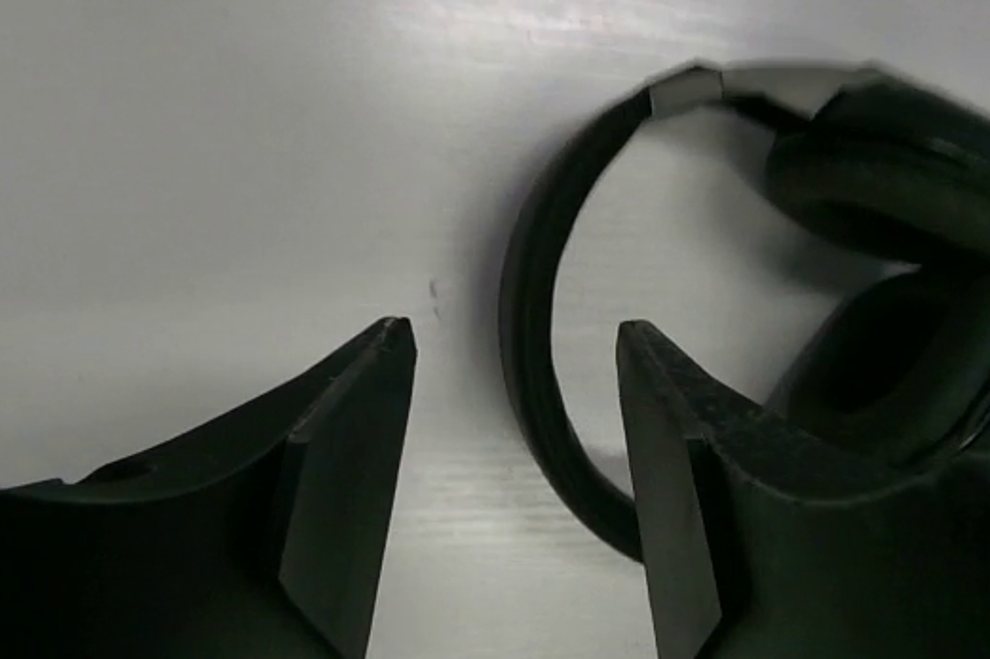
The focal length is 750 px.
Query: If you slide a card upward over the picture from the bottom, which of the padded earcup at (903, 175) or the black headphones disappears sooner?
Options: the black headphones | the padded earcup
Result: the black headphones
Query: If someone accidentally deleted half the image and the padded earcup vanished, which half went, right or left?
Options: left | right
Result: right
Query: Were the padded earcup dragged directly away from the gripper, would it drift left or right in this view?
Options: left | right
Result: right
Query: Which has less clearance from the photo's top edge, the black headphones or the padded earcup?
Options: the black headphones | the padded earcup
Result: the padded earcup
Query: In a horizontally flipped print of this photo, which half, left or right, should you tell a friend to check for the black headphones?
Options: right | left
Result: left
